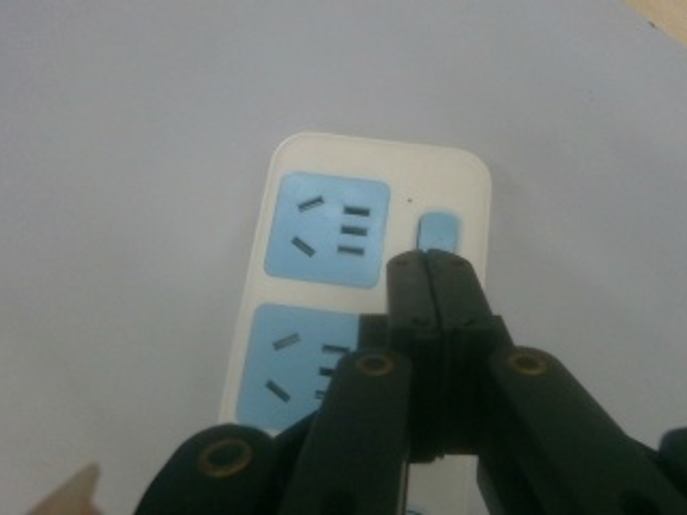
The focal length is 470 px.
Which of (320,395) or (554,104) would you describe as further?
(554,104)

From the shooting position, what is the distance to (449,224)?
143 millimetres

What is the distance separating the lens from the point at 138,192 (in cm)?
18.4

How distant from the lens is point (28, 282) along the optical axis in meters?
0.179

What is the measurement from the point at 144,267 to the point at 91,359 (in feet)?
0.119

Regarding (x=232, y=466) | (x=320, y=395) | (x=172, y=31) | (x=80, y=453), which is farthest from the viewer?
(x=172, y=31)

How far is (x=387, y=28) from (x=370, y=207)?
9.5 cm

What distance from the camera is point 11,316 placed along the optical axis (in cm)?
17.6

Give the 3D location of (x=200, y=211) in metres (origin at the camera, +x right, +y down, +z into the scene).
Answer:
(-0.053, -0.017, 0.181)

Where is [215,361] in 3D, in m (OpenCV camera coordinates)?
(-0.044, 0.036, 0.167)

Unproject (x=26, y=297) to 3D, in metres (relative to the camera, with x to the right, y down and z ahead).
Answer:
(-0.113, 0.014, 0.177)

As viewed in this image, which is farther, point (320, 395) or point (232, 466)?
point (320, 395)

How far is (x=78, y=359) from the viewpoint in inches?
6.72

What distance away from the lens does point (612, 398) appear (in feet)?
0.505

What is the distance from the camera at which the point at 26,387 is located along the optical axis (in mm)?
170

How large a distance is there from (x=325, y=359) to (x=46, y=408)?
10.3 cm

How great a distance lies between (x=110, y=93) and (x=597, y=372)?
215 millimetres

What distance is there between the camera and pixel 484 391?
74mm

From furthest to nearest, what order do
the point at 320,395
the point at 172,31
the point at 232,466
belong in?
the point at 172,31, the point at 320,395, the point at 232,466

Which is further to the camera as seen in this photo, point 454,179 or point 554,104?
point 554,104

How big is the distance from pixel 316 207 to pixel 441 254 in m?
0.048

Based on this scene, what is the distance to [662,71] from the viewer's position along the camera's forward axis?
182mm

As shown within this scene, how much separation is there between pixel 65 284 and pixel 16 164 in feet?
0.177
